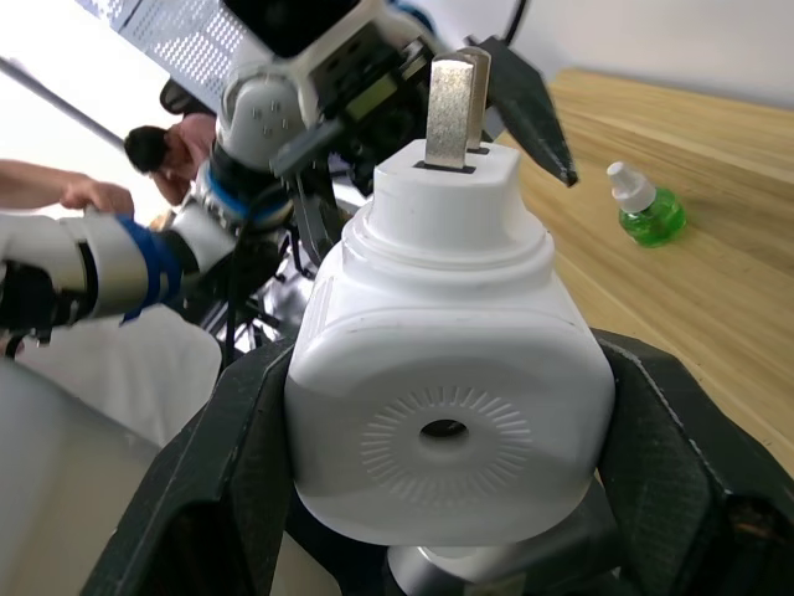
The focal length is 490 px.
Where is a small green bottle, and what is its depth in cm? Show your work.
Pixel: (651, 211)
Endpoints: (621, 223), (656, 188)
Apparent size = √((656 - 621)² + (223 - 188)²) = 49 px
True size ≈ 3.8 cm
Depth = focal length · true size / apparent size = 490 · 3.8 / 49 = 38.0 cm
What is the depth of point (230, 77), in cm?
26.1
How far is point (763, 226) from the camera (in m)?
0.341
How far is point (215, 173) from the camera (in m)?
0.302
